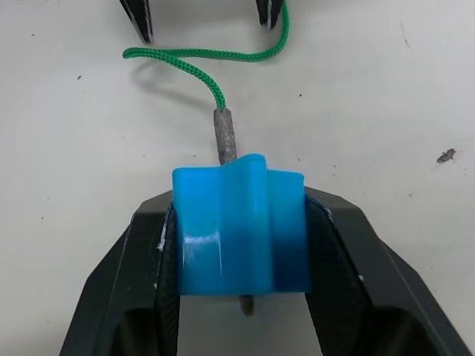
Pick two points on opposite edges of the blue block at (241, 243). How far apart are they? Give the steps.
True size ≈ 3.0 cm
Opposite edges: (236, 159), (245, 295)
Apparent size = √((245 − 236)² + (295 − 159)²) = 136 px
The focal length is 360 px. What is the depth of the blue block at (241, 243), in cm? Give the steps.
Distance = focal length × true size / apparent size = 360 × 3.0 / 136 = 7.9 cm
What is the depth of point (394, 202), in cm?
10.2
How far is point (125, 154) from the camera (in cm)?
11.1
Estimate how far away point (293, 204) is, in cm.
8.2
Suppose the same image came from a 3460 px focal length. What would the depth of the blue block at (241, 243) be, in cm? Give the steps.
Distance = focal length × true size / apparent size = 3460 × 3.0 / 136 = 76.3 cm
